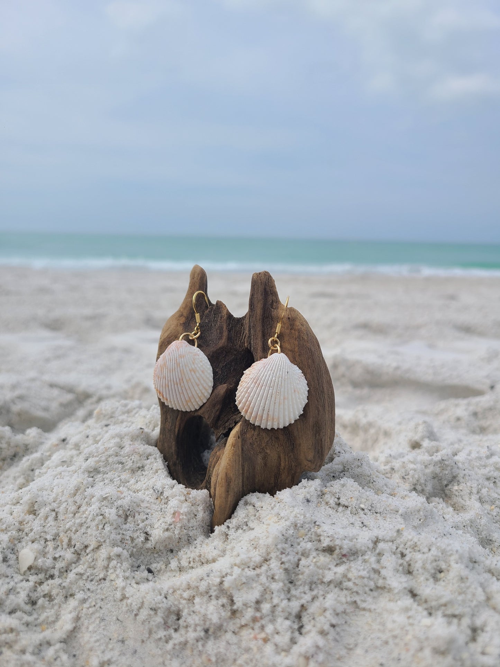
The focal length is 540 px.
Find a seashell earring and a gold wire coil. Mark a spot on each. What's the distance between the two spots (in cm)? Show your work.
Seashell earring: pixel (272, 387), depth ~ 19.4 cm
Gold wire coil: pixel (274, 338), depth ~ 21.1 cm
Gap in the image plane ~ 1.8 cm
Depth gap = 21.1 - 19.4 = 1.7 cm
Total distance = sqrt(gap in the image plane**2 + depth gap**2) = sqrt(1.8**2 + 1.7**2) = 2.5 cm
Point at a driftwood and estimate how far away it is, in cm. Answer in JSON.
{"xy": [220, 411], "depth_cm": 22.2}
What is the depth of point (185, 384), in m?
0.21
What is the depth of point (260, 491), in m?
0.20
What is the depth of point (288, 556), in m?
0.17
